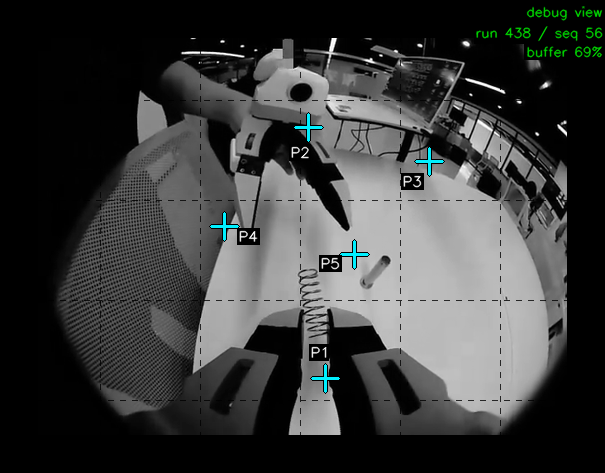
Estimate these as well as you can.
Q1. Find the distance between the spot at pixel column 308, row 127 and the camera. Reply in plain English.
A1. That's 0.173 meters.

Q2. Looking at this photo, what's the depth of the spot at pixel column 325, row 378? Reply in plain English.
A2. About 0.133 meters from the camera.

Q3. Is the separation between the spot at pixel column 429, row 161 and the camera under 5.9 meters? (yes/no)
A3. Yes.

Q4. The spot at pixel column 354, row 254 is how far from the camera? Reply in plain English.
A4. Somewhere near 0.240 meters.

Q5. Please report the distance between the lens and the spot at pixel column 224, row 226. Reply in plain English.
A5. Close to 0.255 meters.

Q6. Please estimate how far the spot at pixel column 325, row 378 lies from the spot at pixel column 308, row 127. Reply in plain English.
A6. The distance is about 0.272 meters.

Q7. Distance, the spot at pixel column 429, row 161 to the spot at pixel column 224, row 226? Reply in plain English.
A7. About 4.049 meters.

